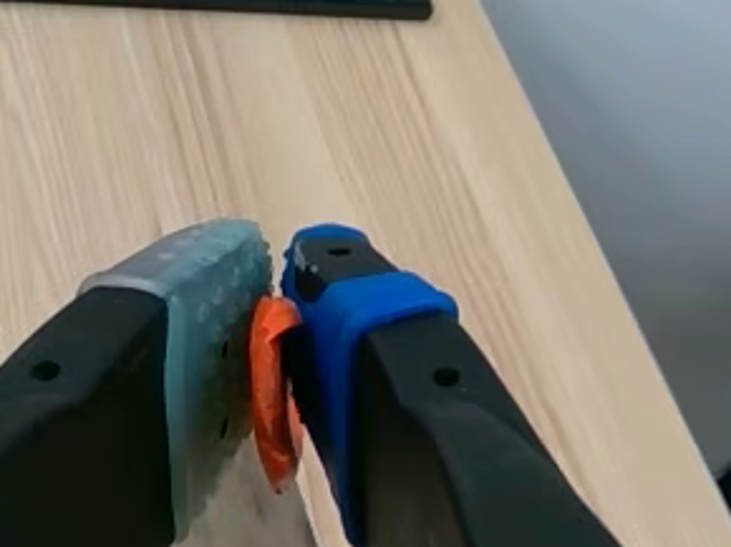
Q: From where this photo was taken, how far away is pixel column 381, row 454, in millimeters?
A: Maybe 97 millimeters.
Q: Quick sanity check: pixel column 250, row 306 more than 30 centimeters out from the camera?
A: No
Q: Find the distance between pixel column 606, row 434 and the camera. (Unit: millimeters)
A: The camera is 515 millimeters from pixel column 606, row 434.
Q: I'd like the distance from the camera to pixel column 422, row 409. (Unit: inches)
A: About 3.4 inches.
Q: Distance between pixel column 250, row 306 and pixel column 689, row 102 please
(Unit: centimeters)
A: They're about 71.3 centimeters apart.
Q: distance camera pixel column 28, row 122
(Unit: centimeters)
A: Approximately 50.6 centimeters.
